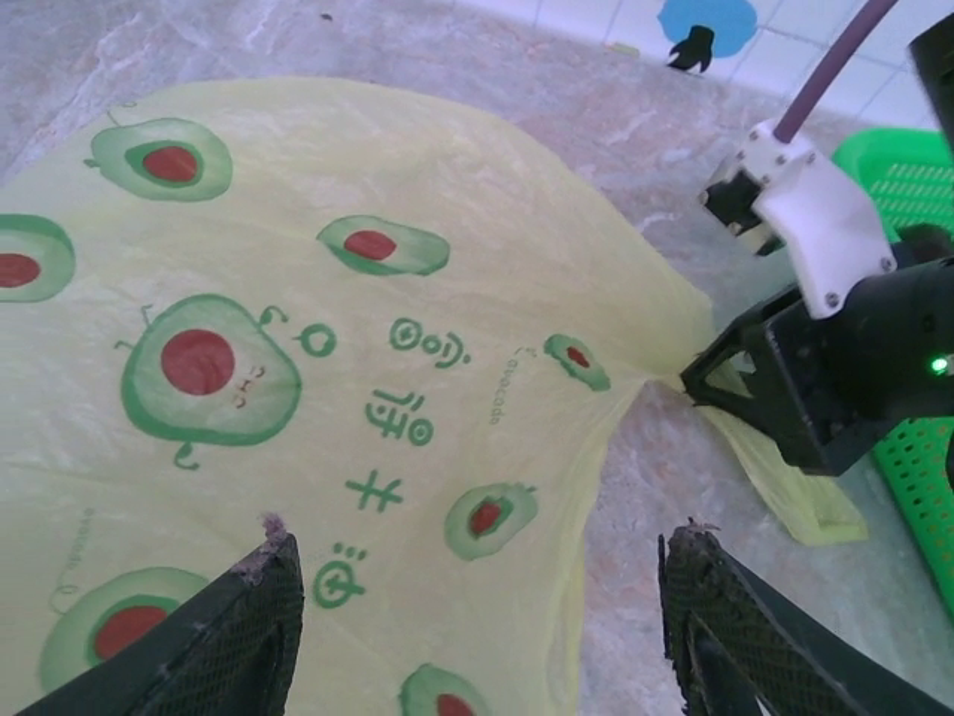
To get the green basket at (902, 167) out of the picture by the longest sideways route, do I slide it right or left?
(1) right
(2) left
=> (2) left
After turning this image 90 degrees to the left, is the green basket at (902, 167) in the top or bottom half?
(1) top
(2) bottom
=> (1) top
